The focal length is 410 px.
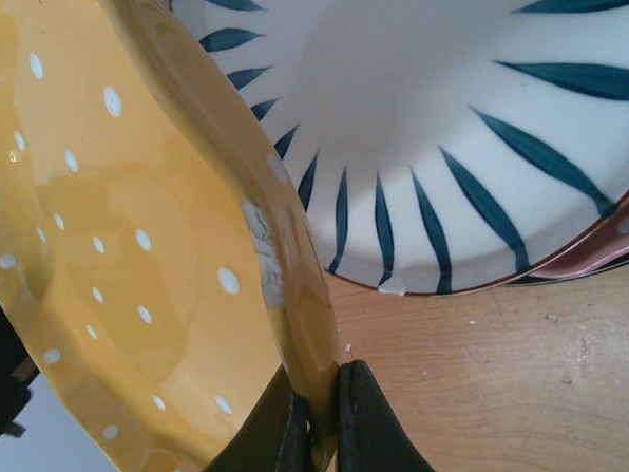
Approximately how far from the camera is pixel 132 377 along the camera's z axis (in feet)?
0.588

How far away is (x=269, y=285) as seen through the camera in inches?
2.79

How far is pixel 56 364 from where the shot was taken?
0.191 m

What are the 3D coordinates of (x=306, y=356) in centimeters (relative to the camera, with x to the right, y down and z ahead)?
(-0.1, 2.2, 7.7)

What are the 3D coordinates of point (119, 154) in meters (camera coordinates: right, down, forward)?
(-0.059, -0.025, 0.125)

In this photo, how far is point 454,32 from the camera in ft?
0.418

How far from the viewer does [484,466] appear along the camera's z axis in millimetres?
258

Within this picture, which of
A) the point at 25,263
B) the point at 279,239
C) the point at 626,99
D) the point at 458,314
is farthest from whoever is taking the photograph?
the point at 458,314

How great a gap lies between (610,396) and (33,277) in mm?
270

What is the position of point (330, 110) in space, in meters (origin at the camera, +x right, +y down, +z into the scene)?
(0.007, -0.052, 0.171)

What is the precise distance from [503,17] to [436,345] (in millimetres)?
182

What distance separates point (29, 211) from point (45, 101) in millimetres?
61

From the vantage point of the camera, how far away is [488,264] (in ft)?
0.470

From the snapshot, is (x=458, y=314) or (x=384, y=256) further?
(x=458, y=314)

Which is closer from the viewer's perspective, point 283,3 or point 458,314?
point 283,3

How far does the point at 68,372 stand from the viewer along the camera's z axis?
0.626ft

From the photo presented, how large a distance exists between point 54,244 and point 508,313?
21.1cm

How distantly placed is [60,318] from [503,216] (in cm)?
20.0

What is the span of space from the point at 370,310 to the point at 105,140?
19.5 centimetres

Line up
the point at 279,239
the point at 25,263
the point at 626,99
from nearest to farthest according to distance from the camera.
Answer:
the point at 279,239, the point at 626,99, the point at 25,263

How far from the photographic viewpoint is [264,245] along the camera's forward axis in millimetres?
68

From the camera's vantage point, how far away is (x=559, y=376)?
0.197 m

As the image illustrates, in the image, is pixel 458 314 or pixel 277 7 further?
pixel 458 314
